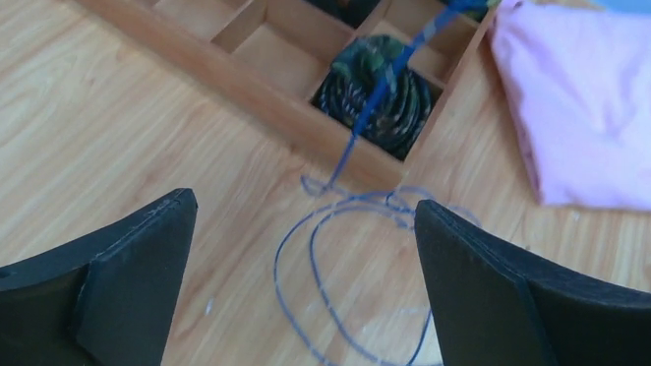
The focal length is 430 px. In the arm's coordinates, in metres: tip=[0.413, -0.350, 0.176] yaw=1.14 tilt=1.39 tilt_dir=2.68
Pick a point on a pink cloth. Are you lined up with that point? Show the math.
Pink cloth: at (607, 98)
Spot straight below the gripper: (271, 294)
Gap right in the image ≈ 0.300 m
Gap up in the image ≈ 0.184 m
Image right, in the arm's axes = (cos(yaw), sin(yaw)) = (cos(1.14), sin(1.14)) = (0.418, 0.909)
Image up, in the arm's axes = (-sin(yaw), cos(yaw)) = (-0.909, 0.418)
Move = gap right × image right + gap up × image up = 0.300 × (0.418, 0.909) + 0.184 × (-0.909, 0.418) = (-0.042, 0.350) m
Target = tip + move = (0.413, -0.350) + (-0.042, 0.350) = (0.371, 0.000) m
Distance to move = √((-0.042)² + 0.350²) = 0.353 m
Lined up (within 0.02 m)? 0.353 ≥ 0.02, so no
